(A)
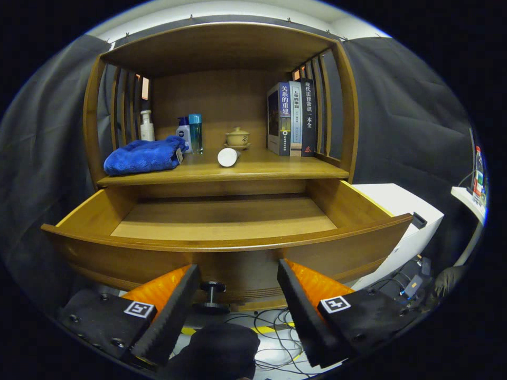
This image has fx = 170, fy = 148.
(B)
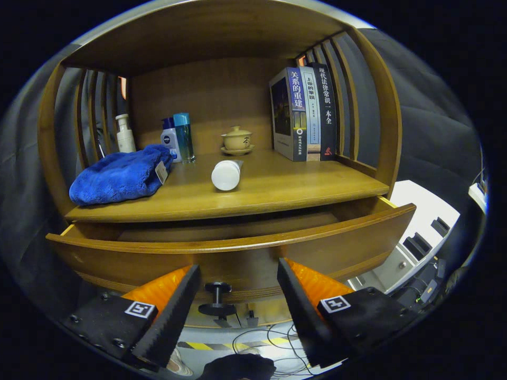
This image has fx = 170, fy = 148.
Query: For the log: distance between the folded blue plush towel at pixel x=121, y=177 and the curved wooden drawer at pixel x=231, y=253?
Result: 0.211 m.
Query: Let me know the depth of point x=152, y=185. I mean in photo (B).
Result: 0.240 m.
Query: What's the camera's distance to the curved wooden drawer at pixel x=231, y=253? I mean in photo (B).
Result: 0.129 m.
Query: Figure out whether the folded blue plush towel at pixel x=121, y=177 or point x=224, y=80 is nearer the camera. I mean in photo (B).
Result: The folded blue plush towel at pixel x=121, y=177.
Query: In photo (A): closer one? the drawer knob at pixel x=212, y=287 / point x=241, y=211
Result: The drawer knob at pixel x=212, y=287.
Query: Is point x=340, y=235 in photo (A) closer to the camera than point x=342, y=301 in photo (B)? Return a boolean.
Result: False
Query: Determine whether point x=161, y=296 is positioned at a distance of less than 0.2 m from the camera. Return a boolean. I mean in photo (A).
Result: True
